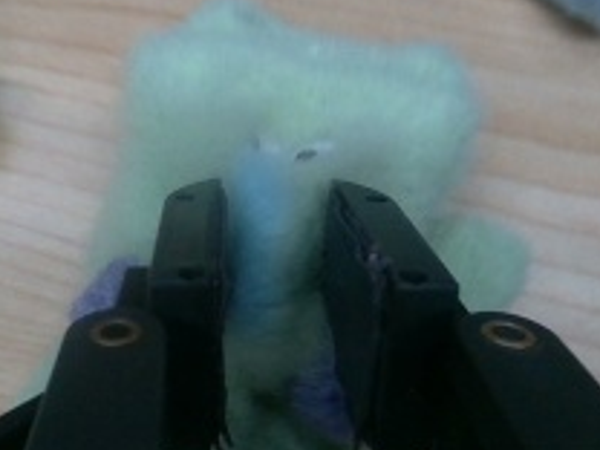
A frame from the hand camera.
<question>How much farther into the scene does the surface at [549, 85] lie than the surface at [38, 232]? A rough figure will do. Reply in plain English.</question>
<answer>3 cm.</answer>
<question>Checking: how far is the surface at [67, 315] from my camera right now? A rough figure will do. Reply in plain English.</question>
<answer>Looks like 12 cm.</answer>
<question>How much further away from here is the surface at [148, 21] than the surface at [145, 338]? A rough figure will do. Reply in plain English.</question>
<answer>The surface at [148, 21] is farther by 9 cm.</answer>
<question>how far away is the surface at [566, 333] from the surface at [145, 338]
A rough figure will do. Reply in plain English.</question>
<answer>10 cm</answer>
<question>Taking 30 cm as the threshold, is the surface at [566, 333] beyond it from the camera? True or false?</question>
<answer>false</answer>
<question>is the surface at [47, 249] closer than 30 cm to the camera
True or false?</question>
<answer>true</answer>
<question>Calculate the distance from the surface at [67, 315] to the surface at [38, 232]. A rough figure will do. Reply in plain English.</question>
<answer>~2 cm</answer>
